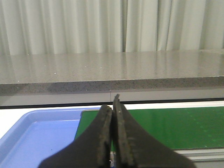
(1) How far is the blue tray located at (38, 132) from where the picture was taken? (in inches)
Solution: 18.6
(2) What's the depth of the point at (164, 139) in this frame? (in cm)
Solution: 33.2
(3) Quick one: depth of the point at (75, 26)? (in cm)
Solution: 117.0
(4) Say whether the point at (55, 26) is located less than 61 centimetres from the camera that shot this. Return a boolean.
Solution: False
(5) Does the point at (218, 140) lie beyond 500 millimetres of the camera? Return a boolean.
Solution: False
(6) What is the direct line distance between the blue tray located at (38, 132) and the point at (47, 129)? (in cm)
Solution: 2.4
